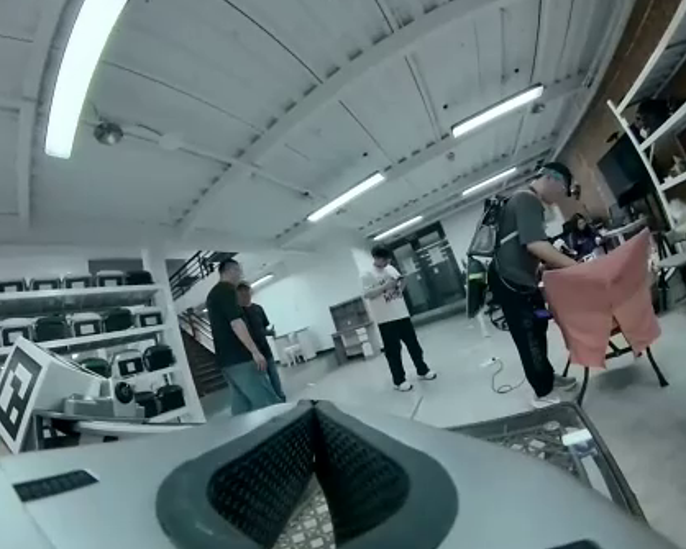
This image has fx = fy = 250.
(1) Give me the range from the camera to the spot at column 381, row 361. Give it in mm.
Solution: I'd estimate 4341 millimetres.
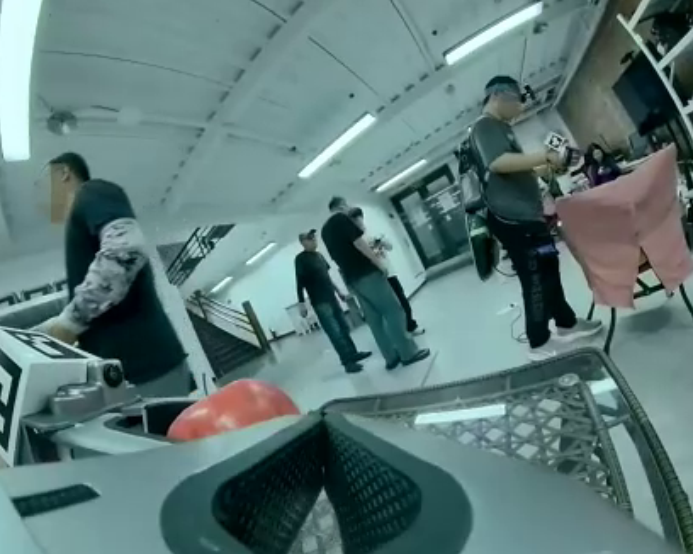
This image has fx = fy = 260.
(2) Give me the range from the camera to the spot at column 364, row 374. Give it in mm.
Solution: I'd estimate 2684 millimetres.
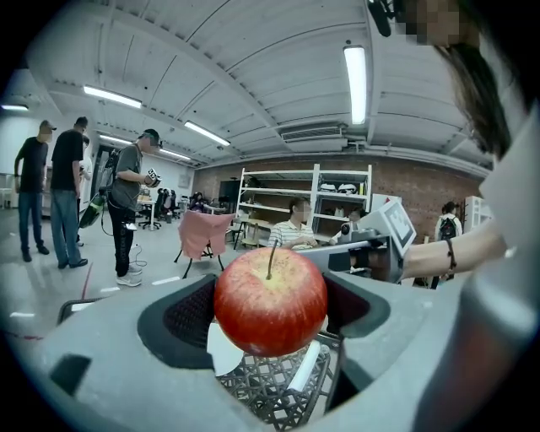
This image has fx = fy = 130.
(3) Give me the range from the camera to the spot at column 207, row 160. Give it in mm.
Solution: I'd estimate 5307 millimetres.
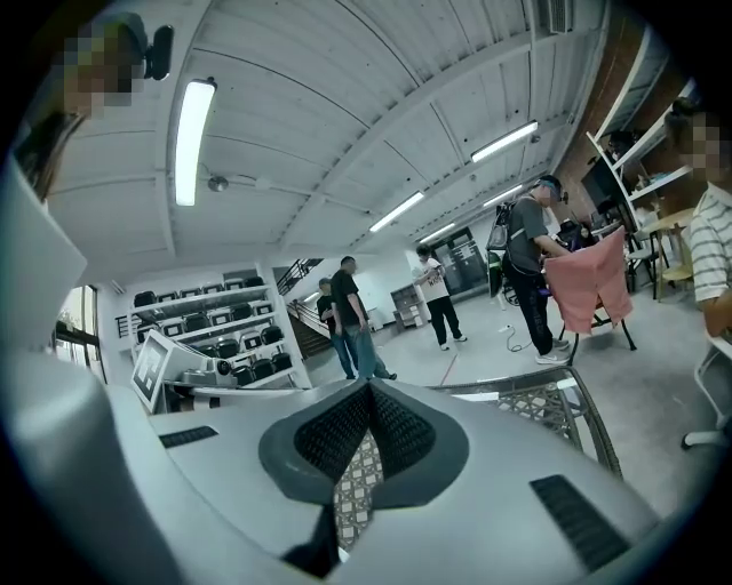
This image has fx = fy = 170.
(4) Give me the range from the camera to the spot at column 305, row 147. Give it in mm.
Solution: I'd estimate 1589 millimetres.
